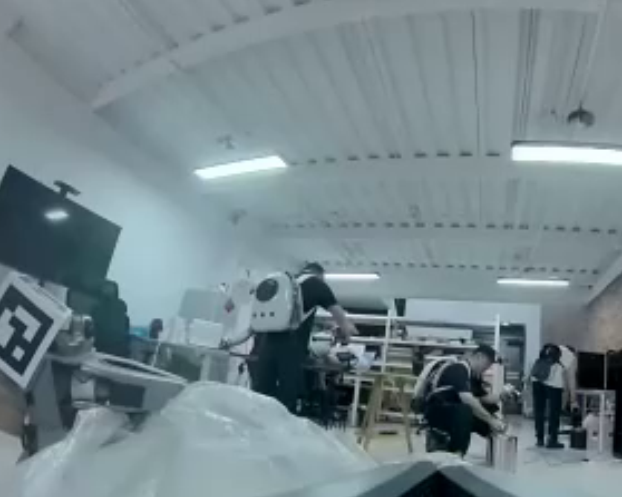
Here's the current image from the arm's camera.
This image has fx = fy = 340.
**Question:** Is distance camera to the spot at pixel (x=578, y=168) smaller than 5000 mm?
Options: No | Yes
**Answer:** Yes

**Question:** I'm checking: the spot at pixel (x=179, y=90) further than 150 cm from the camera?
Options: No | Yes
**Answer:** Yes

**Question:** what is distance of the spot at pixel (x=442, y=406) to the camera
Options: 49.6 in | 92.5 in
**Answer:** 92.5 in

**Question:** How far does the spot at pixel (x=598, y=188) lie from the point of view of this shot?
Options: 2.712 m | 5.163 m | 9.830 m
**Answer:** 2.712 m

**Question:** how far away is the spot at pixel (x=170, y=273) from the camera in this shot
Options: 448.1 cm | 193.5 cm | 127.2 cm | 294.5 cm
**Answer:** 448.1 cm

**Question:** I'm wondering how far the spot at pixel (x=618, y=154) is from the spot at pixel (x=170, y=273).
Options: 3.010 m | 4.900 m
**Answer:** 4.900 m

